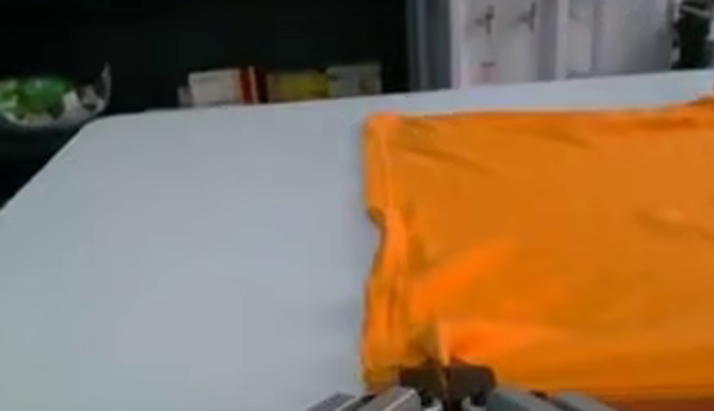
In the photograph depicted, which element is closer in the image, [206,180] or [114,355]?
[114,355]

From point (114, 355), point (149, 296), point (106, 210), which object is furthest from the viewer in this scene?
point (106, 210)

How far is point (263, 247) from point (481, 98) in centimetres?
32.5

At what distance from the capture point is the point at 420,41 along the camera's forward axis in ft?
5.802

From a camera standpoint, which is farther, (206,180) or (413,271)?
(206,180)

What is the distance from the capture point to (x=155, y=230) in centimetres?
45.5

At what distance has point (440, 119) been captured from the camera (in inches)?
21.49

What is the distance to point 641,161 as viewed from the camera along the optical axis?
1.509 feet

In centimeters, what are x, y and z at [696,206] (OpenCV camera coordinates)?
(20.5, 0.1, 38.8)

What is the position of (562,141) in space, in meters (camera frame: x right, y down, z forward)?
(0.157, -0.049, 0.502)

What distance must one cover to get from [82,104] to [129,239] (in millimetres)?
1518

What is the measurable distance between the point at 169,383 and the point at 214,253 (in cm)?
11.9

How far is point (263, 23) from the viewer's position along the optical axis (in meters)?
1.880

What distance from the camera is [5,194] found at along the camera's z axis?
200.4 centimetres

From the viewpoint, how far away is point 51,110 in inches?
67.52

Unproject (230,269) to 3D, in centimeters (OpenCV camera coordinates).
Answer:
(-7.4, 3.8, 40.1)

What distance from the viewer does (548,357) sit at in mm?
255

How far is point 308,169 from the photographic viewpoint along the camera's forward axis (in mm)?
532

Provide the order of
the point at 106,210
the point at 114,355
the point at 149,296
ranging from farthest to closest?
the point at 106,210 → the point at 149,296 → the point at 114,355

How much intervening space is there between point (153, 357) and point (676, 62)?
6.629ft

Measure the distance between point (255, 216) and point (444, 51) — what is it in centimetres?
127.6

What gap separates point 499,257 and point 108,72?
1780 millimetres

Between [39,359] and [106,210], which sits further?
[106,210]
